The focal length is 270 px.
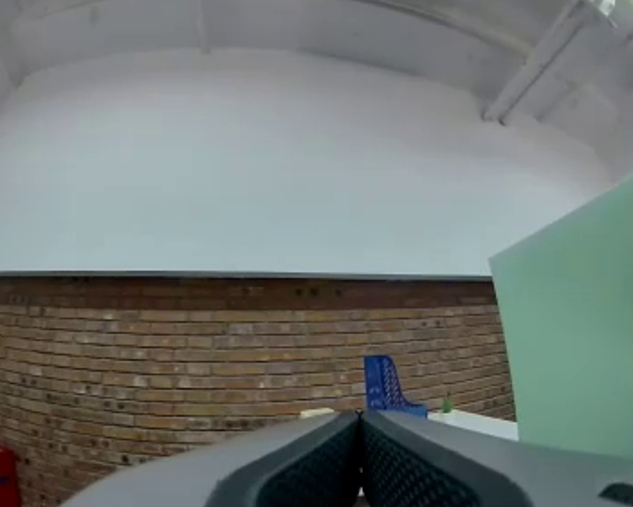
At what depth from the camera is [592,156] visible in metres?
2.00

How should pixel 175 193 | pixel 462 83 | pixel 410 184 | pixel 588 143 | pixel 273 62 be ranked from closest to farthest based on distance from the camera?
pixel 175 193 < pixel 410 184 < pixel 273 62 < pixel 462 83 < pixel 588 143

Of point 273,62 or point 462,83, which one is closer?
point 273,62

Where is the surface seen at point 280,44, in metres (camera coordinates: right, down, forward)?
(-0.287, -1.435, 1.663)

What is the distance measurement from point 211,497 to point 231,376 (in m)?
1.19

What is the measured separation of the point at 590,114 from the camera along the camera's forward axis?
5.788ft

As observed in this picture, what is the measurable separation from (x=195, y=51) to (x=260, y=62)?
18.37 inches

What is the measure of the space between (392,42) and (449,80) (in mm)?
568

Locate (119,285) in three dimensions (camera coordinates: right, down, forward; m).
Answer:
(-0.934, 0.135, 1.176)

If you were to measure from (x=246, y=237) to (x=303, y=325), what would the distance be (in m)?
0.47

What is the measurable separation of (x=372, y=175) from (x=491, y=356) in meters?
1.19

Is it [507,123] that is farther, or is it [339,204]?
[507,123]

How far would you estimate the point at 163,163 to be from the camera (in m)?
1.25

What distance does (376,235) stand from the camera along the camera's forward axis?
1255 mm

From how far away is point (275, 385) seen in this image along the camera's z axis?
1096 mm

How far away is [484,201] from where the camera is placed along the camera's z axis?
144.4 cm

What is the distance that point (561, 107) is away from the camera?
180.1 cm

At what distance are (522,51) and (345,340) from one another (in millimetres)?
2306

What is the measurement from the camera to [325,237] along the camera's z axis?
1.22 meters

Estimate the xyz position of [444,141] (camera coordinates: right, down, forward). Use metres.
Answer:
(0.799, -0.740, 1.575)

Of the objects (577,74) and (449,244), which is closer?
(449,244)

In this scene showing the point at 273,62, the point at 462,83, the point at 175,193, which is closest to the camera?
the point at 175,193

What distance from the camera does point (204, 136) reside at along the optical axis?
4.363 ft
